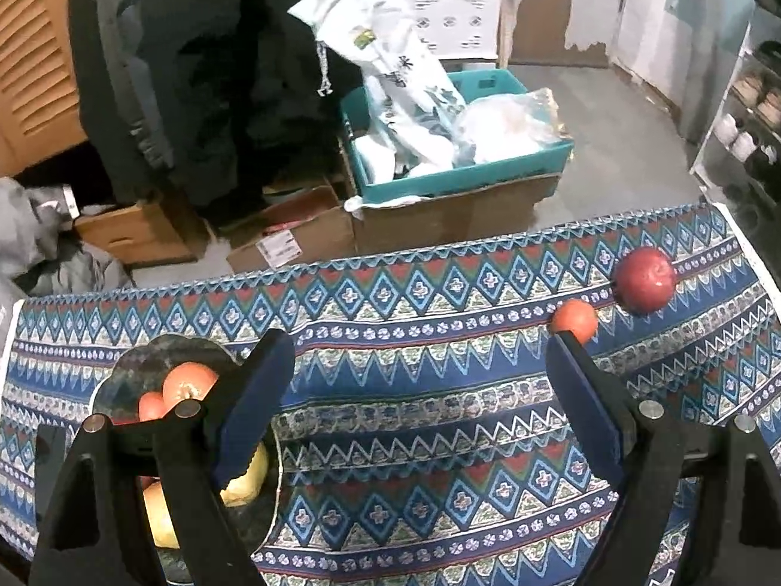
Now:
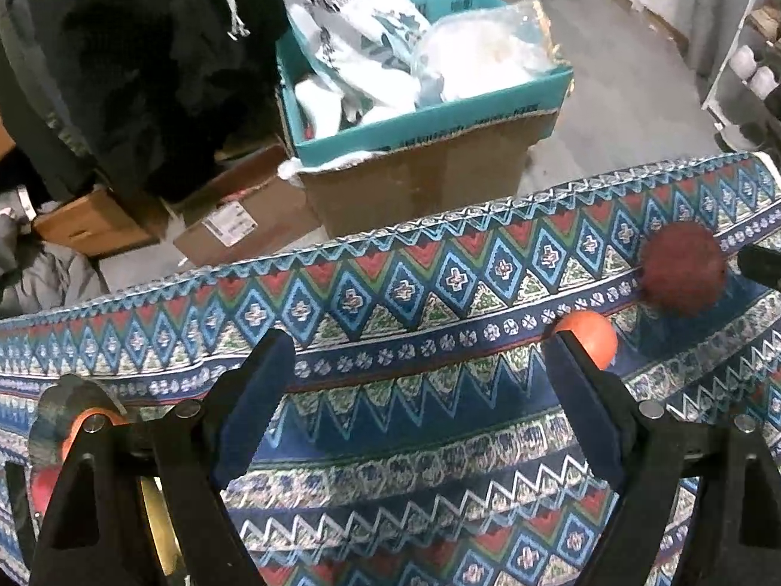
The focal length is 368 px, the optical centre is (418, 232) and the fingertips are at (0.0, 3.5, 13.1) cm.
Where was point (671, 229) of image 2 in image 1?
[638, 256]
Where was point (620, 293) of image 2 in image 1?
[600, 297]
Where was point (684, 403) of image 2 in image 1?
[652, 375]
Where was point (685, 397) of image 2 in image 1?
[651, 370]
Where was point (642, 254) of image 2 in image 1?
[616, 272]
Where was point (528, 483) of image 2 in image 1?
[506, 430]
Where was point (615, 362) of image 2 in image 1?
[596, 341]
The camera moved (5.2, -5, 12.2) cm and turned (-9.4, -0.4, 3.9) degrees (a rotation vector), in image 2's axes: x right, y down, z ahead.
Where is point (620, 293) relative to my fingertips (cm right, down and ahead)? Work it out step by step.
Match in image 1: (600, 297)
Lens distortion: noticeable, but triangulation still works here
Without the rotation = (600, 297) rotated by (9.4, 0.4, -3.9) degrees = (603, 224)
Shift in y = 224 - 293 = -69 px
Pixels from centre = 224 - 232 = -8 px
Depth = (focal length * move down - pixels from centre * move ahead) / shift = (368 * (-5) - (-8) * 12.2) / (-69) = (-1840 - (-97.6)) / (-69) = -1742.4 / (-69) = 25.3 cm
Right of the camera ≈ 15.8 cm
Down from the camera ≈ 4.7 cm
Offset = (right, down, depth) - fingertips = (15.8, 4.7, 25.3) - (0.0, 3.5, 13.1) = (15.8, 1.2, 12.2) cm
Would the fingertips close on that exact spot? no
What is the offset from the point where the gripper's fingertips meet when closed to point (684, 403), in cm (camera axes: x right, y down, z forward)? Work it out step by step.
Match in image 1: (652, 375)
Lens distortion: too large to triangulate
Depth by eye ≈ 20.3 cm
Right of the camera ≈ 20.4 cm
Down from the camera ≈ 13.1 cm
Offset = (right, down, depth) - fingertips = (20.4, 13.1, 20.3) - (0.0, 3.5, 13.1) = (20.4, 9.6, 7.2) cm
Would the fingertips close on that exact spot? no
